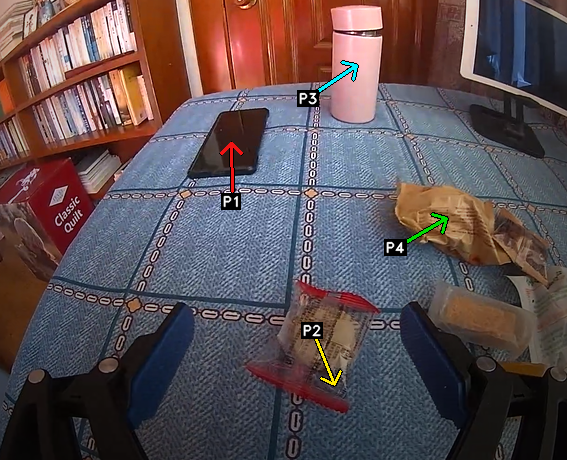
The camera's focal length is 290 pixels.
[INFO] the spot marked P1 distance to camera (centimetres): 32.5
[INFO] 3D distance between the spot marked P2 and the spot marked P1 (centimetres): 28.1
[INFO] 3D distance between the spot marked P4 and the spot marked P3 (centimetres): 23.1
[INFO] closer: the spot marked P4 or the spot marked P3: spot marked P4
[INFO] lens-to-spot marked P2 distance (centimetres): 13.1
